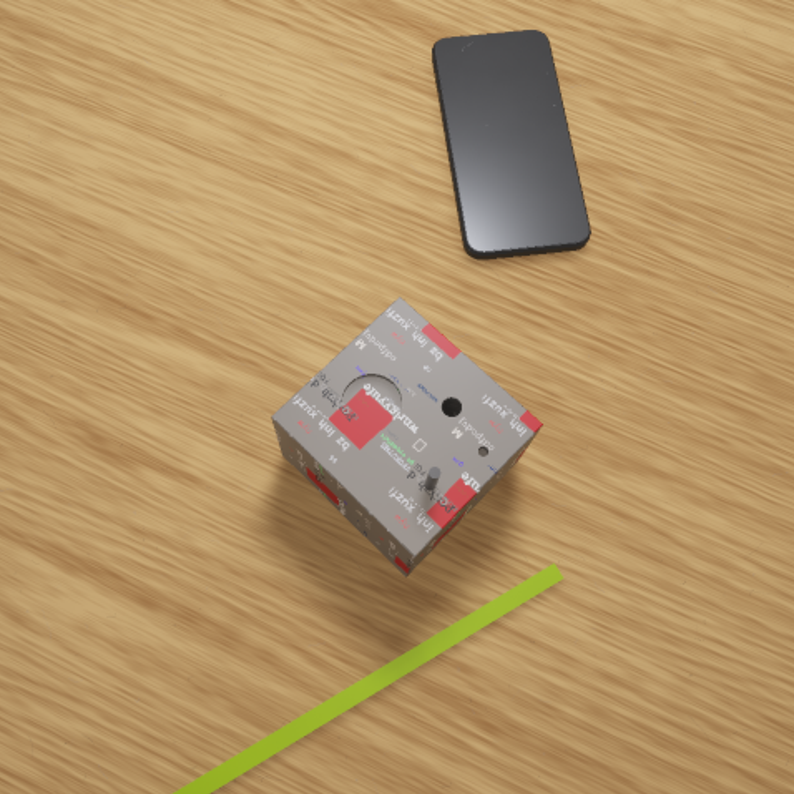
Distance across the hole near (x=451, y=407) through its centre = 9mm
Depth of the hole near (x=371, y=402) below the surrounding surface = 3mm
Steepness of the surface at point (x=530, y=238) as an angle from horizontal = 1 deg
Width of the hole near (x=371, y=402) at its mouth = 28mm
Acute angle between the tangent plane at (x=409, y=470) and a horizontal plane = 0 deg
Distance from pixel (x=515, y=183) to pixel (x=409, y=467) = 203mm
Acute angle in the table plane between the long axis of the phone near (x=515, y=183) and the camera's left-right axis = 83 deg
